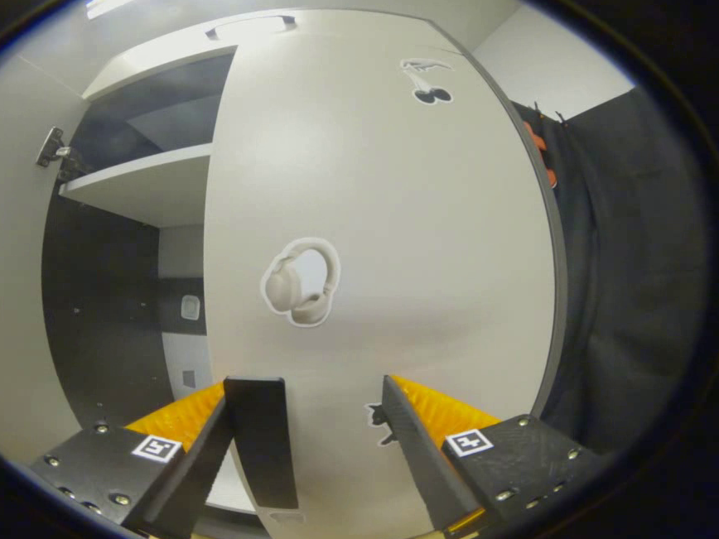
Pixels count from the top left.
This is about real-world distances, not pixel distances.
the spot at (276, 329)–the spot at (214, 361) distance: 0.04 meters
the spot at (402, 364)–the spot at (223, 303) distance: 0.11 meters
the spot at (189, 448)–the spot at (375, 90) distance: 0.26 meters
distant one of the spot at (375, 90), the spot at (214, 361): the spot at (375, 90)
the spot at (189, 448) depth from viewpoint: 0.06 meters
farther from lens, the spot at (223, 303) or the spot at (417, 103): the spot at (417, 103)
